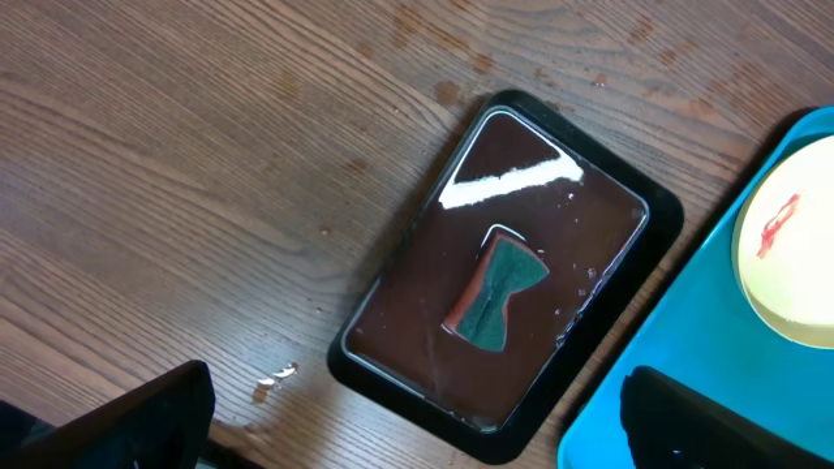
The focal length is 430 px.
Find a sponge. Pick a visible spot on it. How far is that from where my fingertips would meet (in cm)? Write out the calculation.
Where the fingertips would meet: at (414, 385), depth ~ 9.5 cm
Sponge: at (511, 271), depth ~ 36.6 cm
Forward = object depth - fingertip depth = 36.6 - 9.5 = 27.1 cm
Right of the fingertips ~ 8.1 cm
Down from the fingertips ~ -0.2 cm
Distance = sqrt(forward**2 + right**2 + down**2) = sqrt(27.1**2 + 8.1**2 + (-0.2)**2) = 28.3 cm
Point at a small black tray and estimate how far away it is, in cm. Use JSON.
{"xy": [497, 447], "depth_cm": 38.1}
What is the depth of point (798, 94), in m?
0.357
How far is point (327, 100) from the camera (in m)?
0.346
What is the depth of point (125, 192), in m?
0.351
